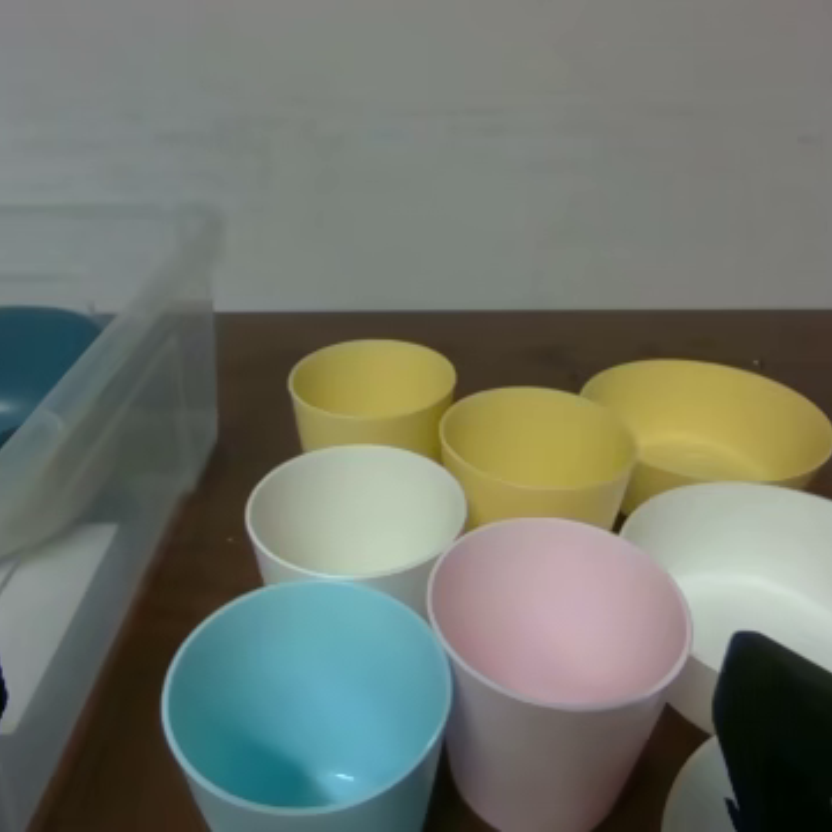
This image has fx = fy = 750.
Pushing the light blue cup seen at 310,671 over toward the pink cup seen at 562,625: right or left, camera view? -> right
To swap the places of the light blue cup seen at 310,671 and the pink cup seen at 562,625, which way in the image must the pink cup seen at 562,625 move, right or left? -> left
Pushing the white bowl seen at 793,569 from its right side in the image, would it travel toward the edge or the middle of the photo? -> the middle
